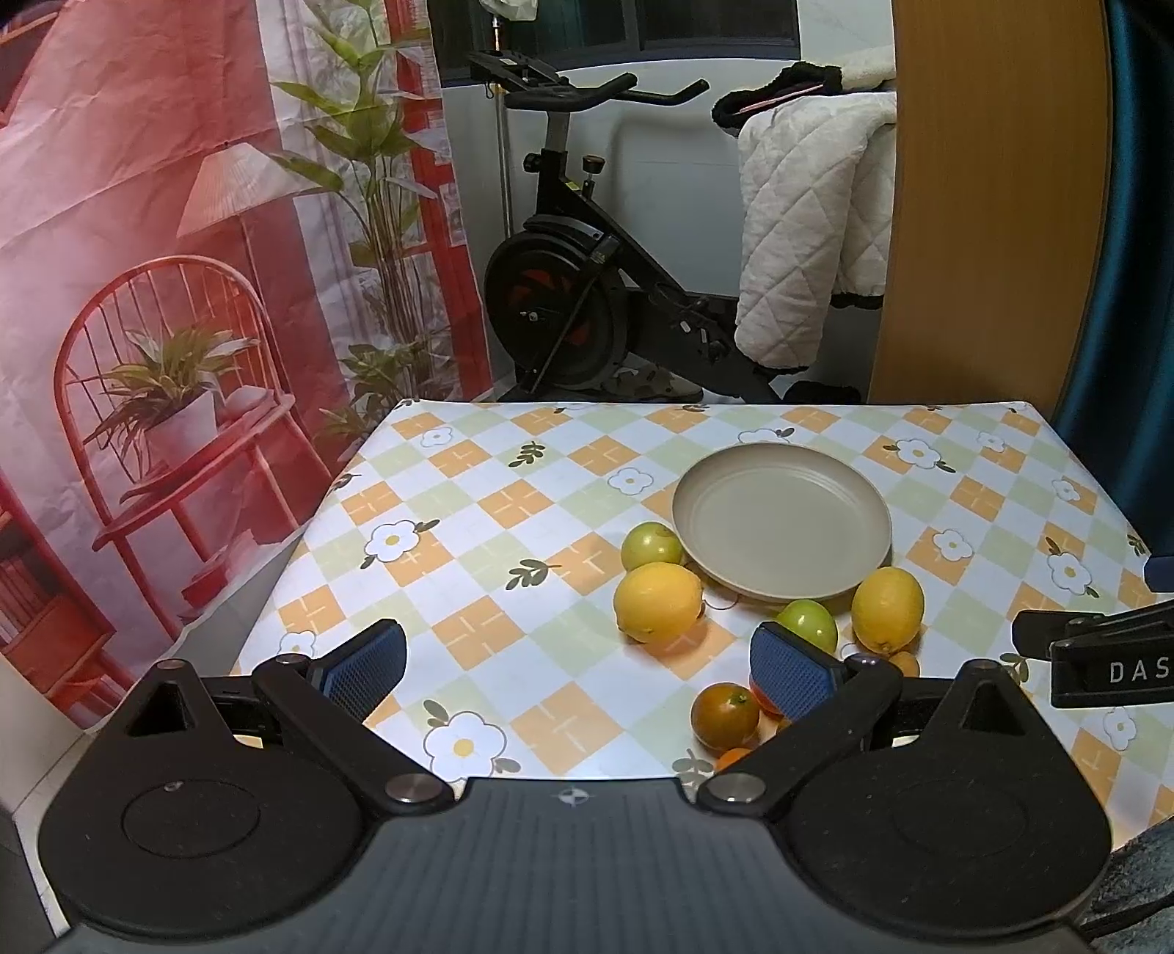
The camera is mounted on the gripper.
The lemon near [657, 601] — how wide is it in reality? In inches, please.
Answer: Approximately 2.5 inches.
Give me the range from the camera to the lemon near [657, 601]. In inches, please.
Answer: Approximately 14.5 inches.
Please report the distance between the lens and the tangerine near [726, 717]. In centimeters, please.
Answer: Approximately 30.1 centimeters.
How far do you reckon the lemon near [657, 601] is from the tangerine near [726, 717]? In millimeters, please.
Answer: Approximately 96 millimeters.
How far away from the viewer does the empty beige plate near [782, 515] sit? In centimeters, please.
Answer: Approximately 47.3 centimeters.
